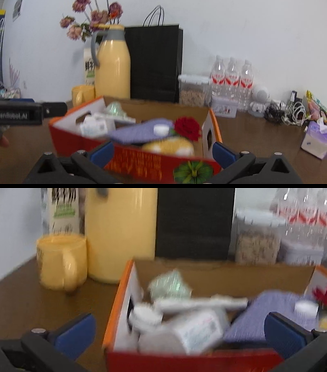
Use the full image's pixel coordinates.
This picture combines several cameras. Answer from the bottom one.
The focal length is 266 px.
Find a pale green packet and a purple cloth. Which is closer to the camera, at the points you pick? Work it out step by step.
Pale green packet: at (170, 285), depth: about 36.4 cm
Purple cloth: at (257, 314), depth: about 29.9 cm
Depths: 29.9 < 36.4
Closer: purple cloth
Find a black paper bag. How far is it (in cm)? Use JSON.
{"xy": [196, 190], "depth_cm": 58.2}
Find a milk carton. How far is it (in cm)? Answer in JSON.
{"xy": [60, 197], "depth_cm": 51.7}
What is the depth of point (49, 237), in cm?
46.6
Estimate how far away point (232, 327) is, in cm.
28.4
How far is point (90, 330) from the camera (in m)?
0.13
